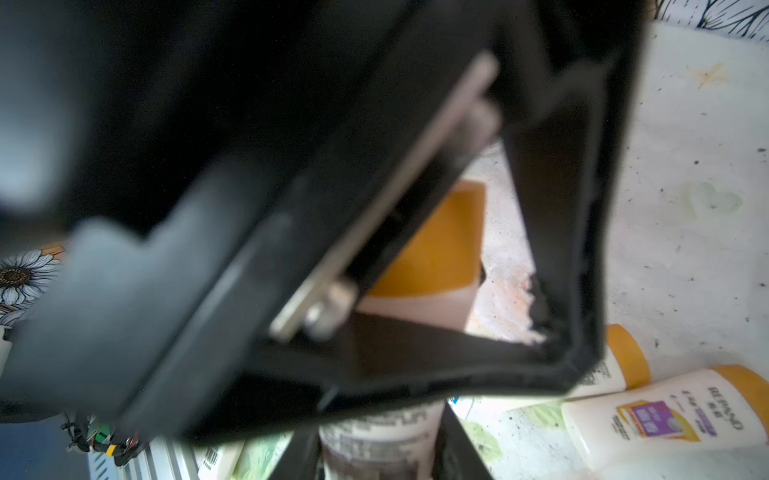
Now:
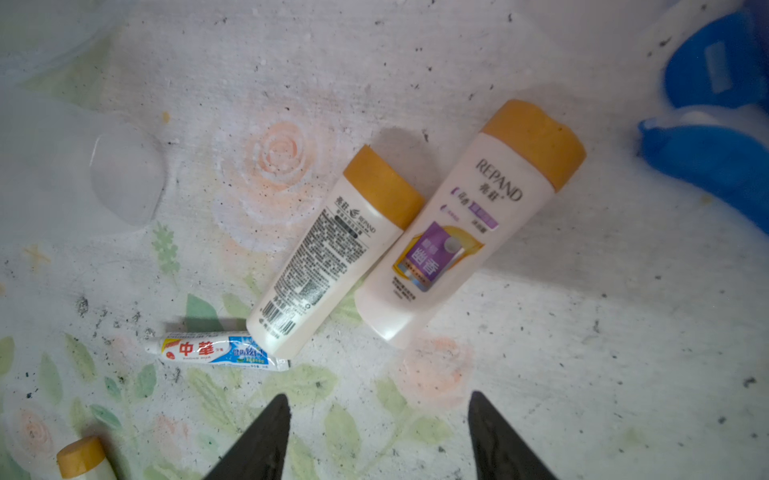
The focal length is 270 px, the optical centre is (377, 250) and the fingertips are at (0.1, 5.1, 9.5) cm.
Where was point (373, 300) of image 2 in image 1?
[586, 418]
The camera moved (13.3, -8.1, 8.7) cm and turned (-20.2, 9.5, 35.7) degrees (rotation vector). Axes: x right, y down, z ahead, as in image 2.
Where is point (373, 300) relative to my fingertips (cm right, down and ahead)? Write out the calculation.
Same point in image 1: (586, 418)
Lens distortion: small
Corrected for the turn = (586, 418) rotated by (20.2, -9.5, -35.7) degrees = (535, 190)
Parallax in x = 535 − 373 = 162 px
Pixels from centre = 535 − 377 = 158 px
Depth = (focal length × move right − pixels from centre × move ahead) ÷ parallax = (270 × 13.3 − 158 × 8.7) ÷ 162 = (3591 − 1374.6) ÷ 162 = 2216.4 ÷ 162 = 13.7 cm
Right of the camera = (x − centre x) × depth ÷ focal length = (373 − 377) × 13.7 ÷ 270 = -0.2 cm
Down from the camera = (y − centre y) × depth ÷ focal length = (300 − 250) × 13.7 ÷ 270 = 2.5 cm
From the fingertips = (right, down, depth) − fingertips = (-0.2, 2.5, 13.7) − (0.1, 5.1, 9.5) = (-0.3, -2.6, 4.2) cm
Between the fingers? no
